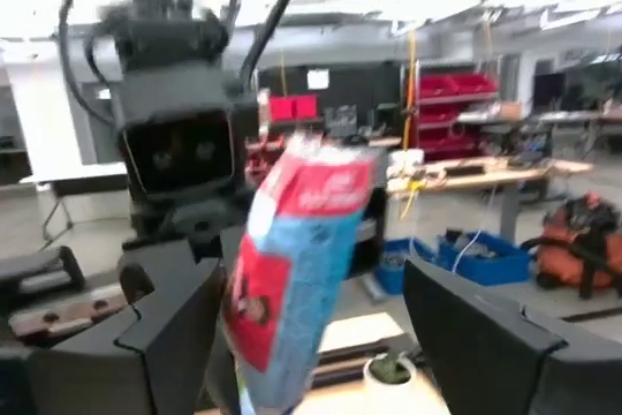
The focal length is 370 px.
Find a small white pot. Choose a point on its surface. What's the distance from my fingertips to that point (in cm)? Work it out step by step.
Where the fingertips would meet: at (313, 272), depth ≈ 10.9 cm
Small white pot: at (386, 395), depth ≈ 55.1 cm
Forward = object depth − fingertip depth = 55.1 − 10.9 = 44.2 cm
Right of the fingertips ≈ 15.2 cm
Down from the fingertips ≈ 25.9 cm
Straight-line distance = √(forward² + right² + down²) = √(44.2² + 15.2² + 25.9²) = 53.4 cm
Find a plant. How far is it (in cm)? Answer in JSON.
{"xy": [392, 374], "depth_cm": 57.0}
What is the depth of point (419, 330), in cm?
9.5
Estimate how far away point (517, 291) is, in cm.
245.9
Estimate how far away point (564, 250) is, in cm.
237.1
